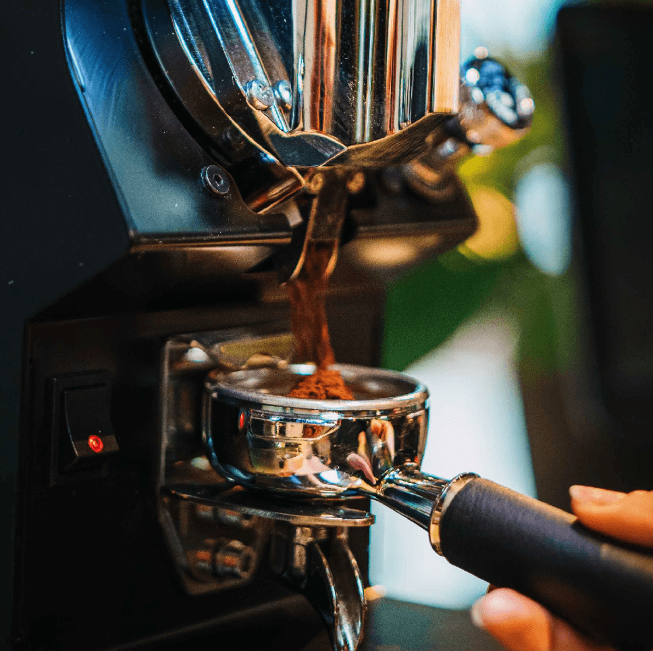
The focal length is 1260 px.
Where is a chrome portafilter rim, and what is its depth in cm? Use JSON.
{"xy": [312, 431], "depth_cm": 38.7}
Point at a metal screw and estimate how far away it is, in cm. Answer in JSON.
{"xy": [233, 559], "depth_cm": 44.0}
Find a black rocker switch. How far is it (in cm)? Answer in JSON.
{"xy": [86, 428], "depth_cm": 39.9}
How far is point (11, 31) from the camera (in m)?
0.39
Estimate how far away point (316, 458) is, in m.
0.39
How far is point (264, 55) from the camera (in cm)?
39.3
